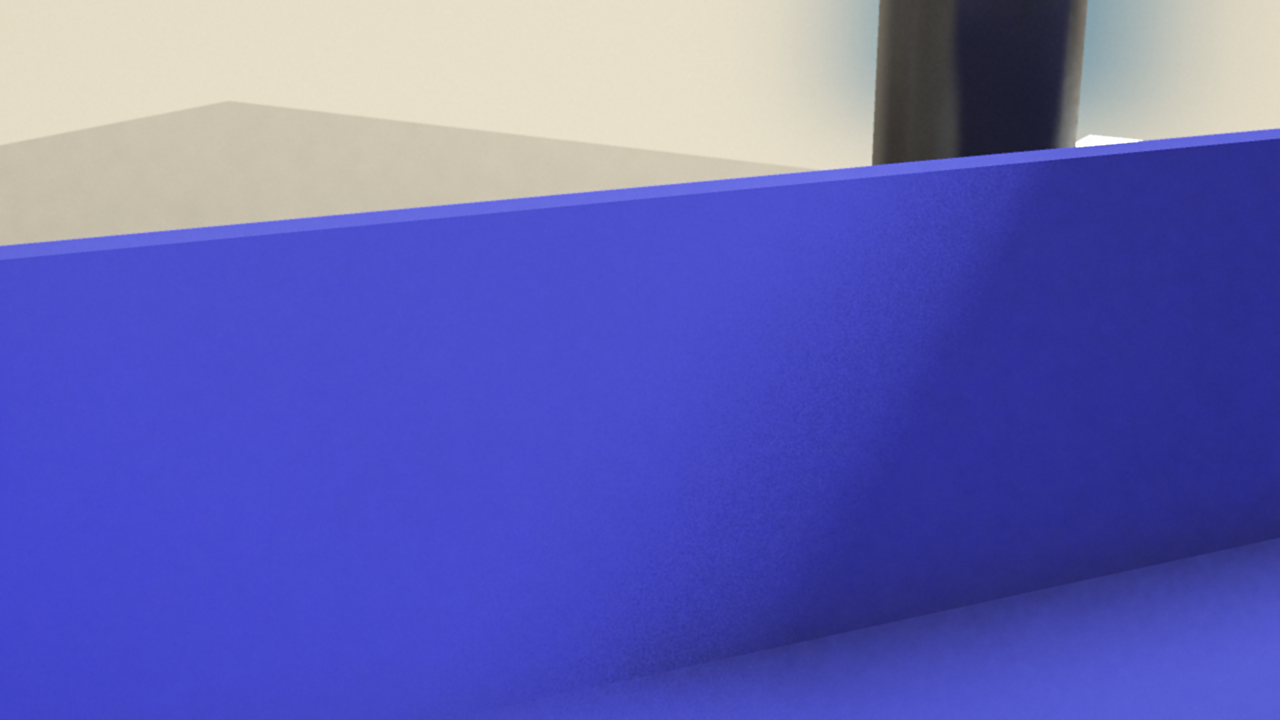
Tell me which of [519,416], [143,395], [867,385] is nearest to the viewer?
[143,395]

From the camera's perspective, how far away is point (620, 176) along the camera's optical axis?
5103mm

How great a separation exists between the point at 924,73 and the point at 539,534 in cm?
18.9

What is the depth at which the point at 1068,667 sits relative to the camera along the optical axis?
10.48 inches

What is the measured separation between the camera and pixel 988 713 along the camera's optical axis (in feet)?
0.829

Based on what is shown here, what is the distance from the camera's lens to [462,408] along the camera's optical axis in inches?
9.35

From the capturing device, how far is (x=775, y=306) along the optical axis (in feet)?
0.836

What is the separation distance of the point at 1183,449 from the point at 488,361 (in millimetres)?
127

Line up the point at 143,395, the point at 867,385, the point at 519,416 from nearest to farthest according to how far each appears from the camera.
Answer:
the point at 143,395, the point at 519,416, the point at 867,385

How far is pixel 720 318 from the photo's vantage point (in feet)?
0.824

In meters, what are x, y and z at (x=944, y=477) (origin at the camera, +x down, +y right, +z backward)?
(0.018, 0.047, -0.277)

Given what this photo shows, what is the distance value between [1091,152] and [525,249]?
0.313ft

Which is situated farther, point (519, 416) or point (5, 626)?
point (519, 416)

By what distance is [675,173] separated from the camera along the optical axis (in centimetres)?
515.0

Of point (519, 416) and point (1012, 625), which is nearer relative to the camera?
point (519, 416)

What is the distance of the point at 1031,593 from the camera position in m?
0.291

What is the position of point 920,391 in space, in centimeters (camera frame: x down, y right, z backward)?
(0.5, 4.3, -27.0)

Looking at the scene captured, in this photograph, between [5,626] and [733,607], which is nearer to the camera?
[5,626]

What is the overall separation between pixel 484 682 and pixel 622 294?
58 millimetres

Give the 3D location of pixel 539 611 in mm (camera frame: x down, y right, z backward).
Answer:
(36, -14, -252)

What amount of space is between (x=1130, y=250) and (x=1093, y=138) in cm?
44.1

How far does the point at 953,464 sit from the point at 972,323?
0.075ft

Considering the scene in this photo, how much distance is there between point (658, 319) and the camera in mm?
247
